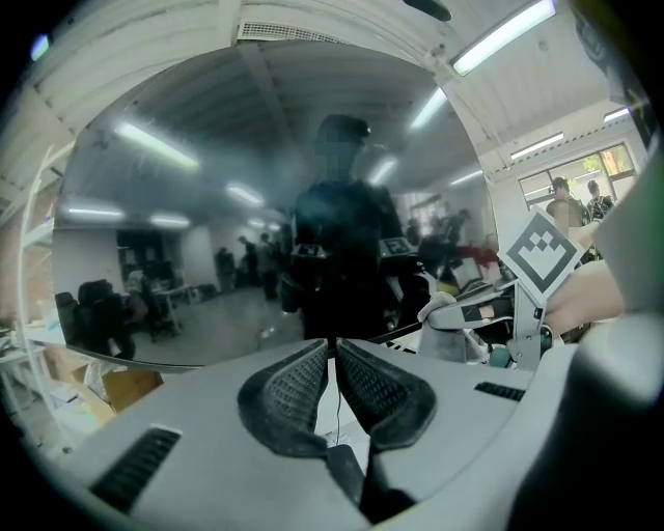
Depth-wise, pixel (x=445, y=317) exceeds pixel (x=471, y=316) by 30 mm.
Depth-wise, pixel (x=439, y=297) exceeds pixel (x=450, y=326) by 28 mm.
The range from the camera to pixel (x=452, y=314) is 154 mm.
Between pixel (x=471, y=316) and pixel (x=450, y=326), the distance is 30 mm.
